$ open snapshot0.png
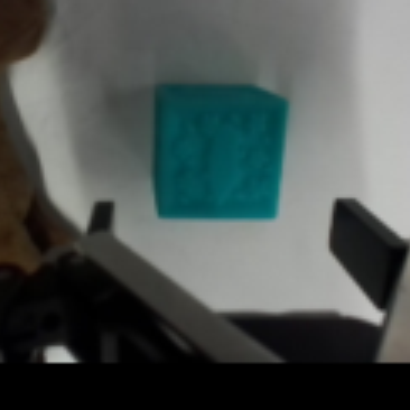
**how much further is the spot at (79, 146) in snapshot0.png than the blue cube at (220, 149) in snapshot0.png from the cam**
1.6 inches

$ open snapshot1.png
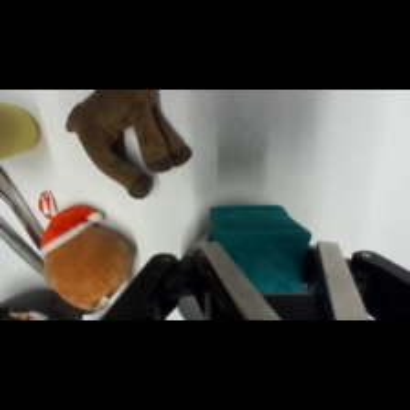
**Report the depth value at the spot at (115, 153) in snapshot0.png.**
8.5 inches

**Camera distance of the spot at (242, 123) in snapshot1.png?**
10.7 inches

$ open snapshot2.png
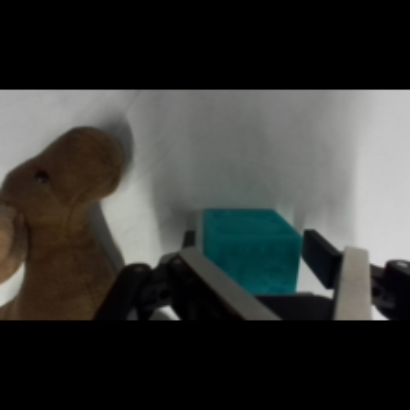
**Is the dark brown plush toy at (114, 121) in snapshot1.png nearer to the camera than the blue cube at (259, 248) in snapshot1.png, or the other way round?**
the blue cube

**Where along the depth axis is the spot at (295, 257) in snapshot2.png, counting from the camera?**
4.7 inches

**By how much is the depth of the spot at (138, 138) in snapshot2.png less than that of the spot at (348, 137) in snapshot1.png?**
4.9 inches

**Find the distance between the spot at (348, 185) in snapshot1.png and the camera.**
11.5 inches

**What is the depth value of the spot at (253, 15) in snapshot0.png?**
7.9 inches

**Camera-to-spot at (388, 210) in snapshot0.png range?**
9.9 inches

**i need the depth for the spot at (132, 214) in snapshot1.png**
12.3 inches

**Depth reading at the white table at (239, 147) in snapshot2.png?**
6.0 inches

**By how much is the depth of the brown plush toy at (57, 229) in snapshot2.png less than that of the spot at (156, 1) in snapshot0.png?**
2.6 inches

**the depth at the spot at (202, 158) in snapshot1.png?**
11.2 inches

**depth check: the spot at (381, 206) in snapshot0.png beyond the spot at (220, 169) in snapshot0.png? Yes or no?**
yes

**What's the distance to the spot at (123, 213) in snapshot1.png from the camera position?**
12.3 inches

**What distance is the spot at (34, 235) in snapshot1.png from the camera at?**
12.2 inches

